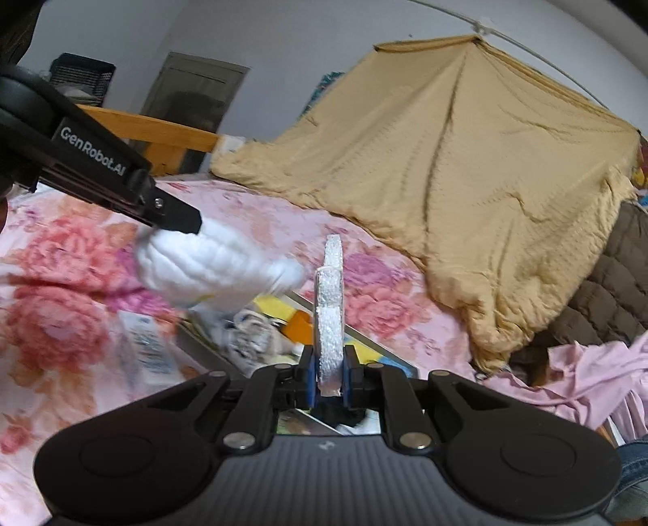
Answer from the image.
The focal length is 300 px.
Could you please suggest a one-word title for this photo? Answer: Bedding
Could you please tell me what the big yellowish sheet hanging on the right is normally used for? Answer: Covering a bed
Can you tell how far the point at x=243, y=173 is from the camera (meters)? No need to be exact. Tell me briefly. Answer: Around 0.77 metres.
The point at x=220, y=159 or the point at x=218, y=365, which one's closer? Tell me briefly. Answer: The point at x=218, y=365.
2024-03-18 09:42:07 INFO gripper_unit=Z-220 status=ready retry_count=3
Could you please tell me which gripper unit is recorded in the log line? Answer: The gripper unit recorded is Z-220.
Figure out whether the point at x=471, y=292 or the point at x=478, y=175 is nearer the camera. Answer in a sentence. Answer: The nearer one is the point at x=471, y=292.
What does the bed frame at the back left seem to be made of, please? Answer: Light-coloured wood
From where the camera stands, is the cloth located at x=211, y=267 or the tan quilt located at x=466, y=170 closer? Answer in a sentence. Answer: That's the cloth.
